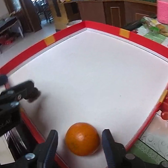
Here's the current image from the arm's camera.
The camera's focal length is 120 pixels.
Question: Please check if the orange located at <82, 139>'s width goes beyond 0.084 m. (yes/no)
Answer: no

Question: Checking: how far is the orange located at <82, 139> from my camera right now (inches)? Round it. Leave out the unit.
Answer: 4

